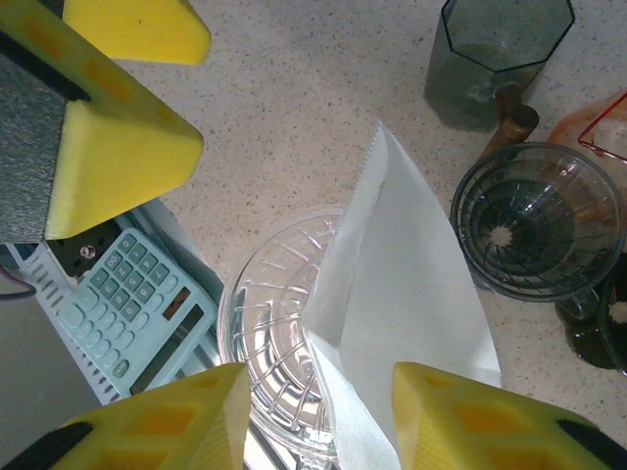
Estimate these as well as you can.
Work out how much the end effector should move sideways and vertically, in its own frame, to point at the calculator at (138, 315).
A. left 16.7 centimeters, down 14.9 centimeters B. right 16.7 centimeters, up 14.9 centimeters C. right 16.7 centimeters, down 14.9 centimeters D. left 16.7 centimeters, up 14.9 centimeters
A.

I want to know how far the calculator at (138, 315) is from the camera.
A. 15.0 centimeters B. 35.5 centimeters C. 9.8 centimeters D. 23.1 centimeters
B.

